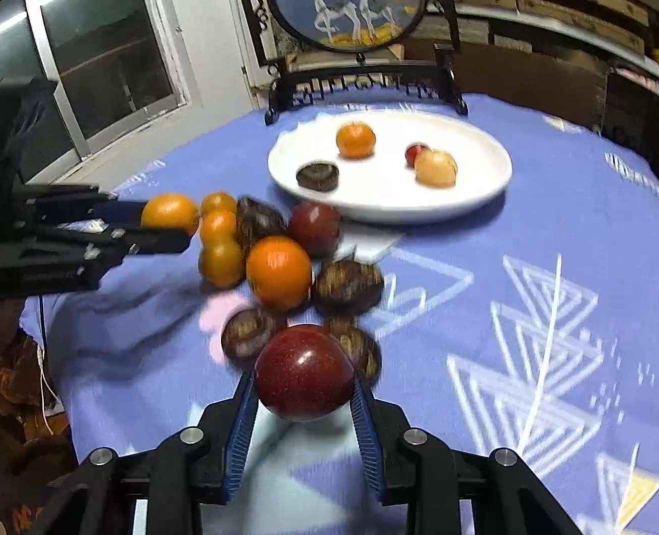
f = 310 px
the dark carved stand near <365, 85> or the blue tablecloth near <554, 219> nearer to camera the blue tablecloth
How far from the camera would you say the surface at <258, 320> is, in m? 0.171 m
what depth is the surface at <493, 406> at
Report lengths in m. 0.134 m
Depth to the surface at <155, 291>, please. Report lengths in m. 0.233 m
how far away is the surface at <522, 436> from the camera in this shot
Report lengths in m. 0.117 m
What depth would a depth sensor at the camera report for the surface at <307, 342>, in m? 0.106 m
Give the depth of the surface at <445, 109> relative to the camera. Report lengths in m. 0.530 m
